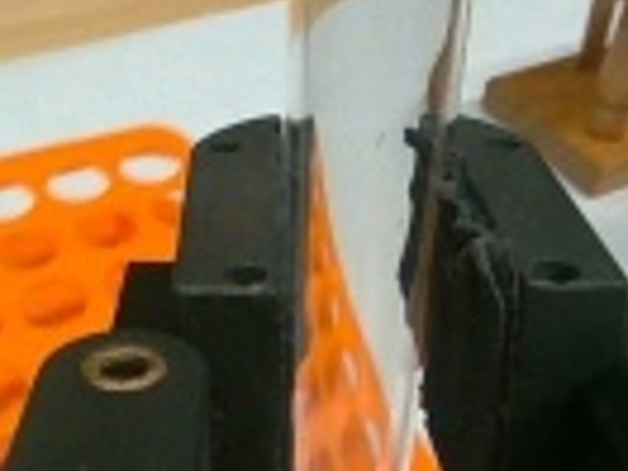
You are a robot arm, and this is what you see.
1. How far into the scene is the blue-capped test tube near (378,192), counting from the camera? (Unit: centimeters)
7.4
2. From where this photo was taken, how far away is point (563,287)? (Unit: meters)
0.074
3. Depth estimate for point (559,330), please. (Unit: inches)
3.0
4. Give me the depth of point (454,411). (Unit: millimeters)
86
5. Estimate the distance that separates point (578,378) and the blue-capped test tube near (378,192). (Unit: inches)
0.8
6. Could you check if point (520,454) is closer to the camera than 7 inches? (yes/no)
yes
